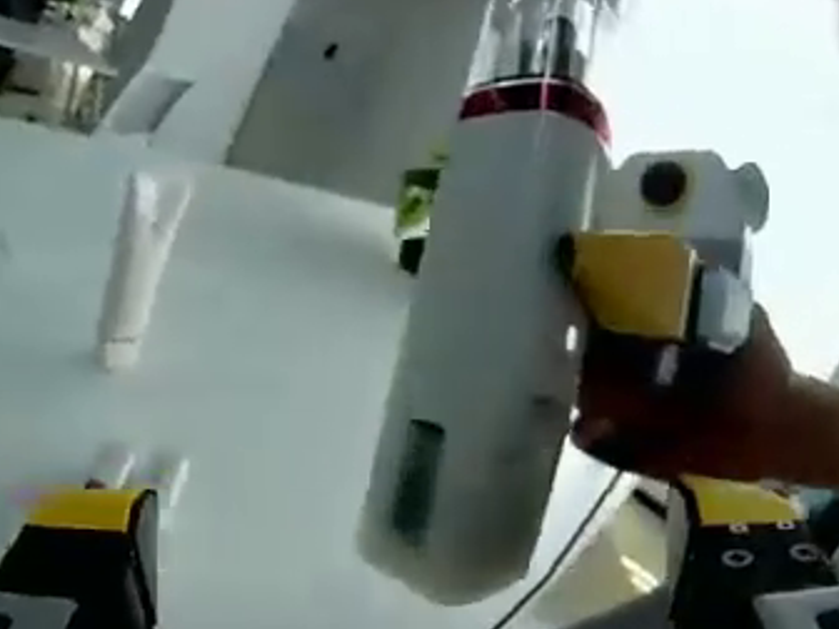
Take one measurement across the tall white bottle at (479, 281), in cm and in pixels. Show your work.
Actual size ≈ 3.7 cm
Opposite edges: (421, 268), (574, 303)
Size in the image = √((574 - 421)² + (303 - 268)²) = 157 px
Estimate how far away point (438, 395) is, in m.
0.111
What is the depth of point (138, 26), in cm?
253.5
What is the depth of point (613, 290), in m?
0.114
